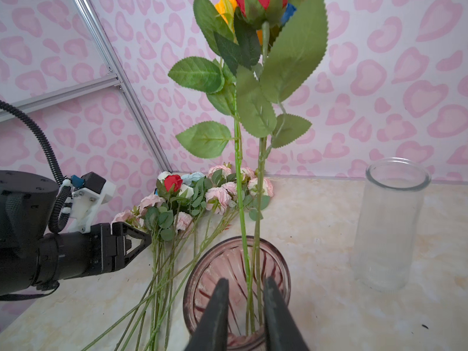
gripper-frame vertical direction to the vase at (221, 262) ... down
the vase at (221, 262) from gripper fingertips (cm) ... 12.0
